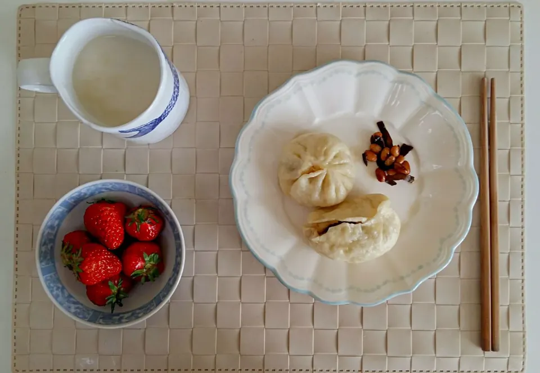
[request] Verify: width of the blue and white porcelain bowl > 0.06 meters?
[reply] Yep
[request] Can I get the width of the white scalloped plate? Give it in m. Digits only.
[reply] 0.210
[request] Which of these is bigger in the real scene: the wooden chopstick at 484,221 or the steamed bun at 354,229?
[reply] wooden chopstick
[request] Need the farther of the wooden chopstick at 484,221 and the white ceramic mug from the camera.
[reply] wooden chopstick
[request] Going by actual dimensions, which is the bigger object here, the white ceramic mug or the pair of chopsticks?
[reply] pair of chopsticks
